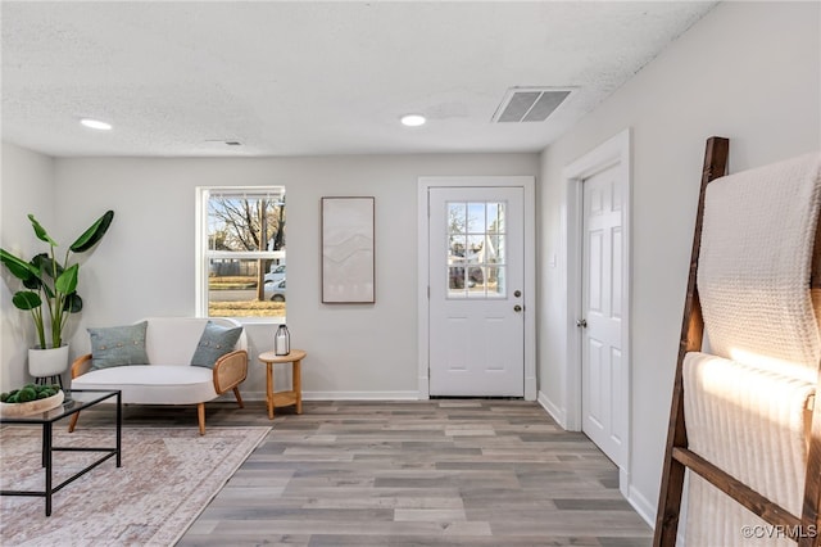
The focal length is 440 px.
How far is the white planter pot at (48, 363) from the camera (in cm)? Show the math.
Edge pixels: (27, 360), (68, 360)
True size: about 36.2 cm
Size in the image = 68 - 27 = 41 px
Depth = focal length * true size / size in the image = 440 * 36.2 / 41 = 388.5 cm
